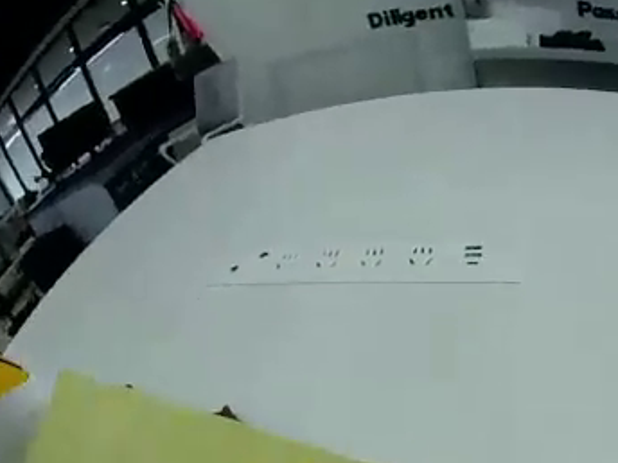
1. Out of the point at [617, 368] and the point at [123, 131], which is closer in?
the point at [617, 368]
2. Is the bare table seen at [577, 350] more in the foreground than the point at [586, 410]? True or false?
false
3. What's the z-distance of the point at [379, 106] from the camera?
~75.3cm
4. What distance is the point at [180, 209] from the camera at?
~61.9cm
5. Estimate the camera's range to the point at [354, 257].
~32.9cm
6. Depth to the point at [584, 431], please.
~13.6cm
